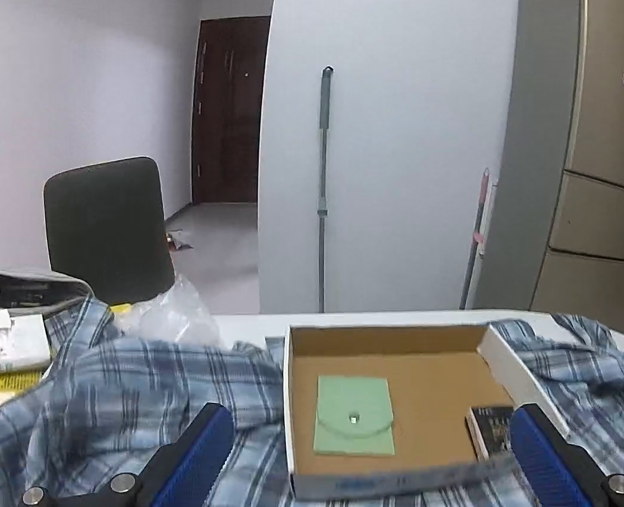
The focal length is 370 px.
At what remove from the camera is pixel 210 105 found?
146.38 inches

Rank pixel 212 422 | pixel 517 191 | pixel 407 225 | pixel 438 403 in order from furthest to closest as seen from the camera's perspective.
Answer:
pixel 407 225, pixel 517 191, pixel 438 403, pixel 212 422

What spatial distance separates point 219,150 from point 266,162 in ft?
9.11

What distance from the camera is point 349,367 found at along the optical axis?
37.8cm

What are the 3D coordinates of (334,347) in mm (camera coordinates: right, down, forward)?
(24, 102, 389)

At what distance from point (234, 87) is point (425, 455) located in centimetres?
403.3

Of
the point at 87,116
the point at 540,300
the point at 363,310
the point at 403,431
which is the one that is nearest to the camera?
the point at 403,431

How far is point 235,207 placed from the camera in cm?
406.4

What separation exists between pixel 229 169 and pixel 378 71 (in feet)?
9.70

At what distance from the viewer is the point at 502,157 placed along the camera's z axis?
4.258 feet

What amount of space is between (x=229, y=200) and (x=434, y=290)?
304.7cm

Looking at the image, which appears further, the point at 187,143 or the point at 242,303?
the point at 187,143

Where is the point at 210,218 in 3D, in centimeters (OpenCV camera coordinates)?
(-104.8, -37.2, 365.7)

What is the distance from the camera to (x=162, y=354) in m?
0.31

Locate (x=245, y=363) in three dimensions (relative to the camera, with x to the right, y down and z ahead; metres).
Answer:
(-0.067, 0.106, 0.346)

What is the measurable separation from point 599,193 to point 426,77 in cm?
75.4

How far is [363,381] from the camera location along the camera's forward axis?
34.7 cm

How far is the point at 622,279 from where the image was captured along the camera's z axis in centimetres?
94.7

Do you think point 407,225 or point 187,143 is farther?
point 187,143

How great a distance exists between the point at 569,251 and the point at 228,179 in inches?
142.37

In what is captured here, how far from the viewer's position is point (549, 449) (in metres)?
0.07

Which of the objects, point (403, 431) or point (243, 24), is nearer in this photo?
point (403, 431)

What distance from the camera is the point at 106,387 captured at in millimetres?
255
